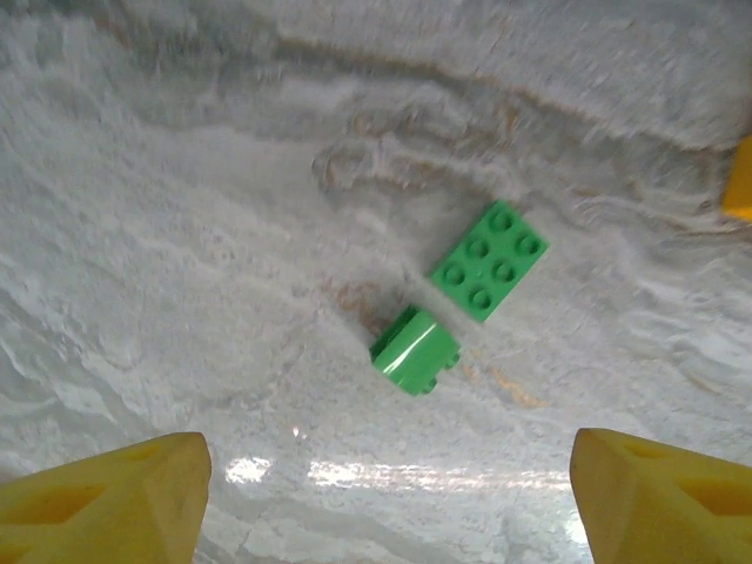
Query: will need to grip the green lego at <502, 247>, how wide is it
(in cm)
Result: 3.1
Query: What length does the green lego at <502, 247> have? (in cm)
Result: 4.8
